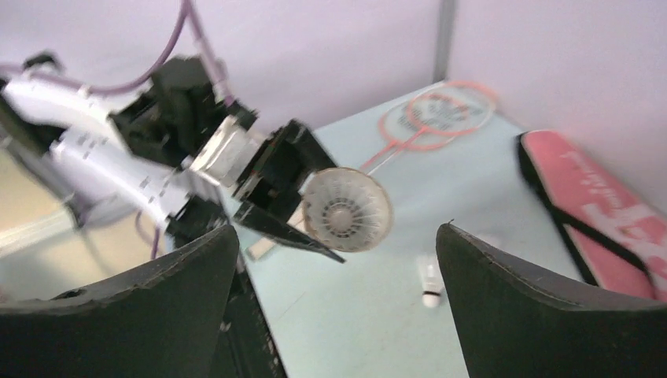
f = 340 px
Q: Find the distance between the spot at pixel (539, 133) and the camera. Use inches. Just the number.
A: 29.7
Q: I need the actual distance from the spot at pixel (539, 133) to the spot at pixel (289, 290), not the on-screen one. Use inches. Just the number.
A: 25.1
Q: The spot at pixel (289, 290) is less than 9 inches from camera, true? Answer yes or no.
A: No.
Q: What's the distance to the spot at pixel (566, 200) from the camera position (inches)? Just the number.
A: 24.7
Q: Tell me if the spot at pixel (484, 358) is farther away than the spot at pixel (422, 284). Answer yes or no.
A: No.
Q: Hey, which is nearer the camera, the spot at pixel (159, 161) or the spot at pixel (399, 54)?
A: spot at pixel (159, 161)
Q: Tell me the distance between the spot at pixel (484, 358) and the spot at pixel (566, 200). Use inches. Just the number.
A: 25.7
